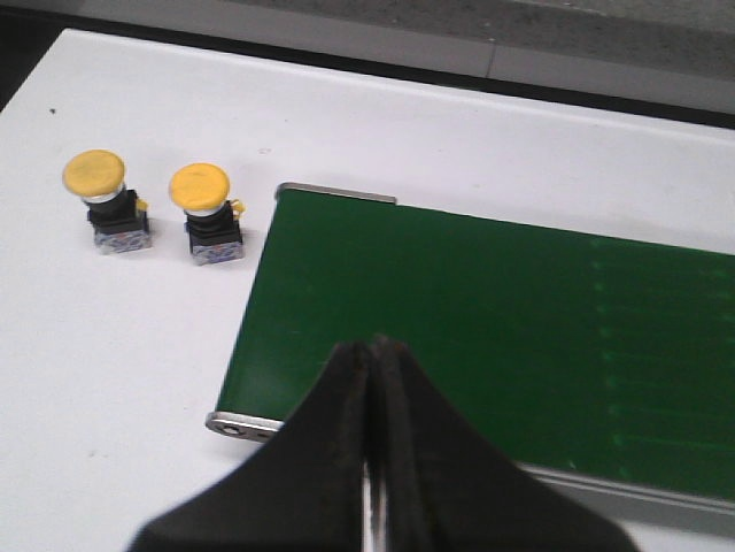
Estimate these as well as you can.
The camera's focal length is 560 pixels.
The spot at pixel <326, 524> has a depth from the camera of 6cm.
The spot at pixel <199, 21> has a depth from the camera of 53cm.
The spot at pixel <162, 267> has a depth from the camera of 41cm.
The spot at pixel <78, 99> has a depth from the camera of 50cm.
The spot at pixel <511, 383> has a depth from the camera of 30cm.
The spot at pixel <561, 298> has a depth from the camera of 33cm.
